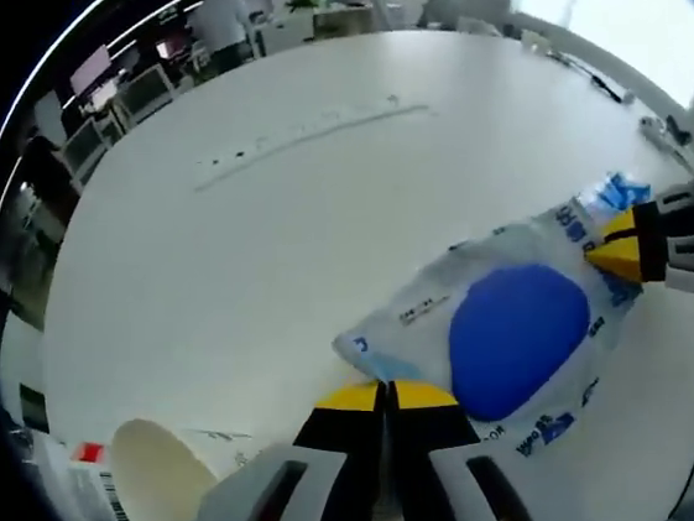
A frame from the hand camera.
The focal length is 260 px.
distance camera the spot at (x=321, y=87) about 345mm
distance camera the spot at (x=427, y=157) about 220mm
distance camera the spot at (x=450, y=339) about 122mm
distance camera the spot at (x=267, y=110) about 324mm
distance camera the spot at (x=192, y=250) about 203mm
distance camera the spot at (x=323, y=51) about 504mm
